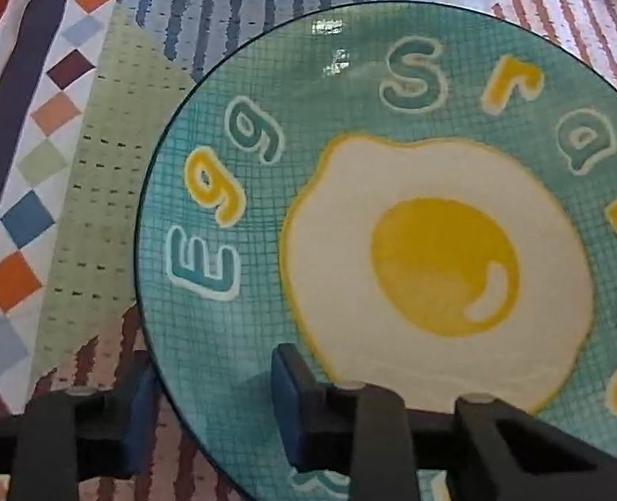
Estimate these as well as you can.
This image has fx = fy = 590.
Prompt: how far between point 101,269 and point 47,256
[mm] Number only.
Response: 20

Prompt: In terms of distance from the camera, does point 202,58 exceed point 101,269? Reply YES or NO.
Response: YES.

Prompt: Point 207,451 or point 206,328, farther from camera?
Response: point 206,328

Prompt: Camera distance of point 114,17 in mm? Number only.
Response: 240

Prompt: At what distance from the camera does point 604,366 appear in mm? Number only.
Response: 184

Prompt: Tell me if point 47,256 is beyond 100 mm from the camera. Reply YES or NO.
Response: YES.

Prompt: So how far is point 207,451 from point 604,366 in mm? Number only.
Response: 136

